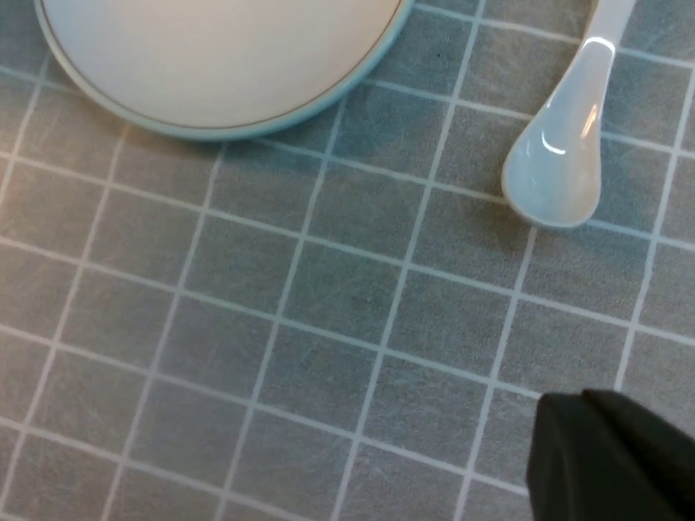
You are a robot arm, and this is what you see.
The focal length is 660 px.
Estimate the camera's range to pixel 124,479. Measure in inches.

11.5 in

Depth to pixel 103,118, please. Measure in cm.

31.7 cm

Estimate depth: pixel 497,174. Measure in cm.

29.3 cm

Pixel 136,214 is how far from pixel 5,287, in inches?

2.8 in

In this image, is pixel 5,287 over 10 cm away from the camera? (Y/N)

Y

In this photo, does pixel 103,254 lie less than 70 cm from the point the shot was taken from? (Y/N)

Y

